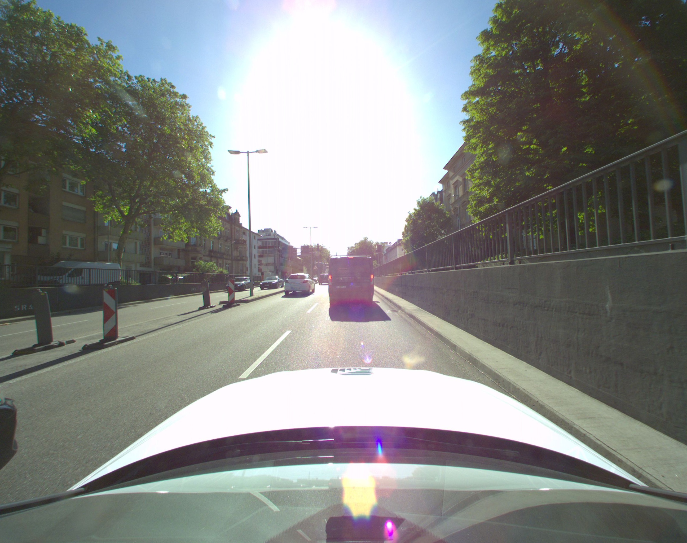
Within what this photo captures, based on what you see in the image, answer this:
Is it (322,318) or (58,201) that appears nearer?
(322,318)

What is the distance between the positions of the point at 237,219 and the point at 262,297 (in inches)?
2194

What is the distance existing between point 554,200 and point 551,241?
1.84 ft

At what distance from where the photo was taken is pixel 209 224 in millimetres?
28456

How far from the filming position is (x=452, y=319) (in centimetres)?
637

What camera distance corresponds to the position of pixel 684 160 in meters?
2.15

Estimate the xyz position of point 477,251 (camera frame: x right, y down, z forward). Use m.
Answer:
(2.89, -0.41, 5.76)

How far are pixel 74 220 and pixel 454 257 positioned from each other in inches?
1422

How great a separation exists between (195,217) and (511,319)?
29774 millimetres

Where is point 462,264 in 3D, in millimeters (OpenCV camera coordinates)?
(2884, -143, 6465)

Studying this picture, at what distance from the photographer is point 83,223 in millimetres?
26866

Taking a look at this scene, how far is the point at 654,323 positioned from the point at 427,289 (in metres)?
6.27

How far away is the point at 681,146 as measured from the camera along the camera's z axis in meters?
2.19

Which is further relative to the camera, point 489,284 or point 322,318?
point 322,318

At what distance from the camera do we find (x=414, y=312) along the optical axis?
8.43m

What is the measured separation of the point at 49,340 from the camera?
641 centimetres

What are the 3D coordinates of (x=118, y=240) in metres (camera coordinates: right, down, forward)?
(-27.40, -3.48, 30.72)

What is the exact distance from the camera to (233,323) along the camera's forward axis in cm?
769

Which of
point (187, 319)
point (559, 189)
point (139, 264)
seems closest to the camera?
point (559, 189)

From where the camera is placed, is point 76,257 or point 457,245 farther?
point 76,257

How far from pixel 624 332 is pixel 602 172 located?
1719 mm

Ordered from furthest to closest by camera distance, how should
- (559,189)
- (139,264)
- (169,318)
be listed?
1. (139,264)
2. (169,318)
3. (559,189)

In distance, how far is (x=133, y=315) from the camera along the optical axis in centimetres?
1048
